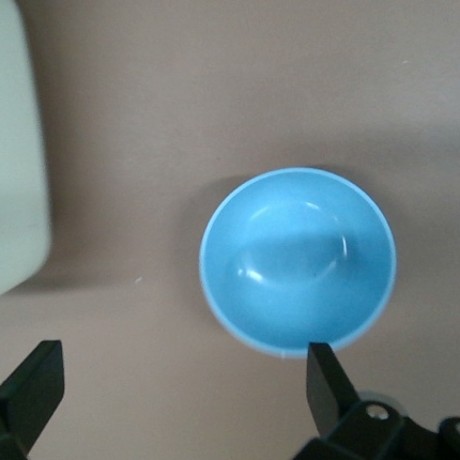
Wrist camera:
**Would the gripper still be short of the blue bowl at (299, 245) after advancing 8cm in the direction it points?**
Yes

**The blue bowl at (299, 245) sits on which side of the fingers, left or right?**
Right

